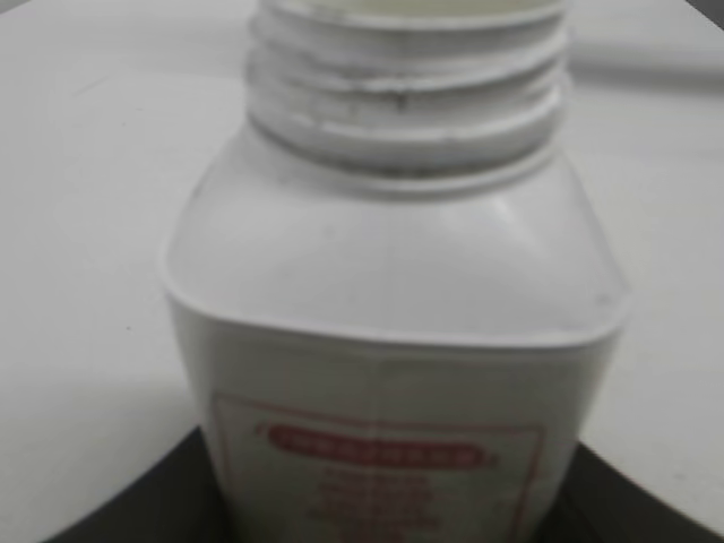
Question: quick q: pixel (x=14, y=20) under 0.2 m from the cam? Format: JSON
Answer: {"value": false}

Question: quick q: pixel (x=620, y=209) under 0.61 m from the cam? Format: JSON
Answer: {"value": true}

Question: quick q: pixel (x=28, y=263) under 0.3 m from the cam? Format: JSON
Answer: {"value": true}

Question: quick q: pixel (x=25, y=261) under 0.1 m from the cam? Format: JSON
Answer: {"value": false}

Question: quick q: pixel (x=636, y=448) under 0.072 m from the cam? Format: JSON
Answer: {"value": false}

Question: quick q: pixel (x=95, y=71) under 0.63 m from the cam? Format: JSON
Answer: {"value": true}

